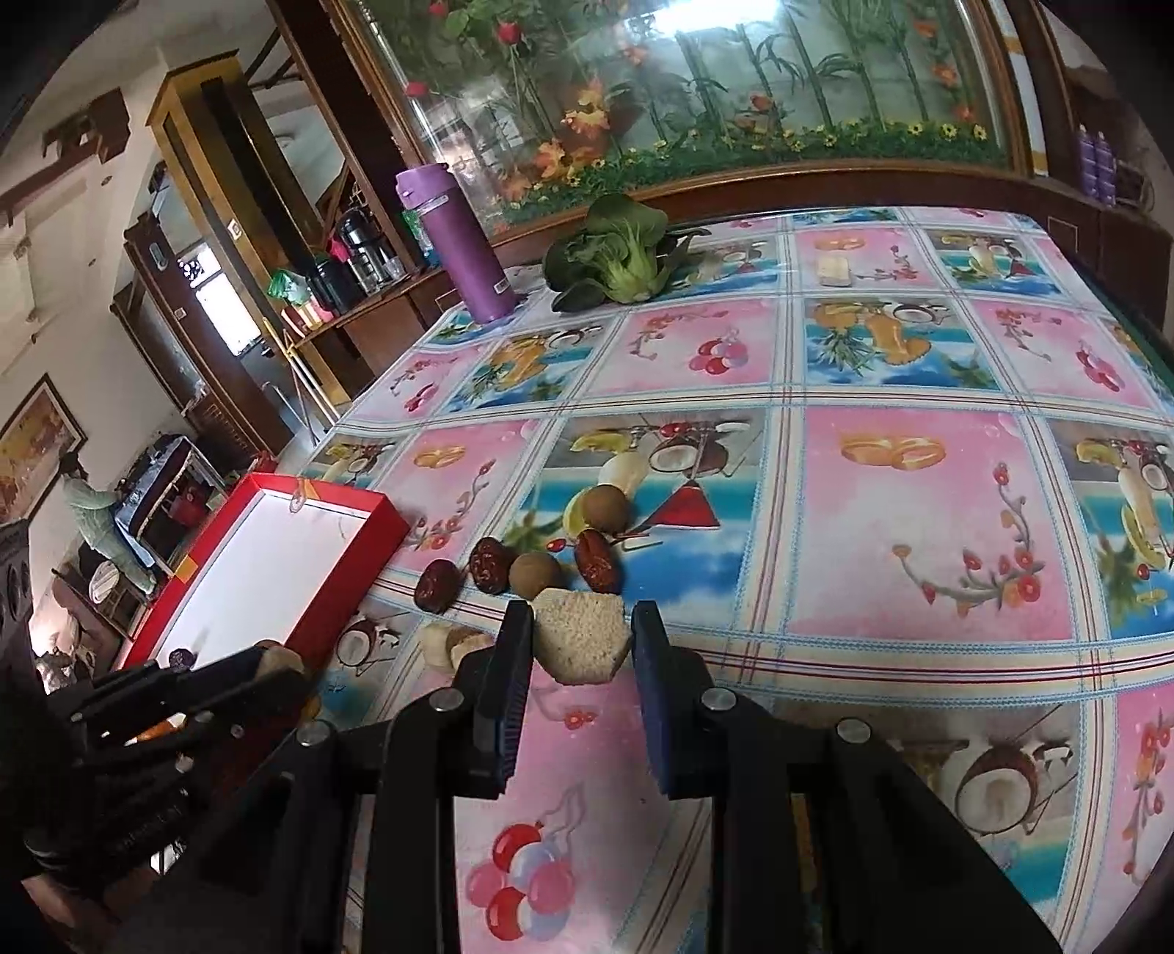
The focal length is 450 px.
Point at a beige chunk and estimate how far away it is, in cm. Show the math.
Pixel: (580, 634)
Opposite edges: (581, 591), (581, 684)
Size in pixels = 684 - 591 = 93 px
True size ≈ 2.5 cm
Distance from the camera = focal length × true size / size in pixels = 450 × 2.5 / 93 = 12.1 cm
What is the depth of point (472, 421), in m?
0.34
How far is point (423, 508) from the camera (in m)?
0.28
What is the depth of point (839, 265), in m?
0.28
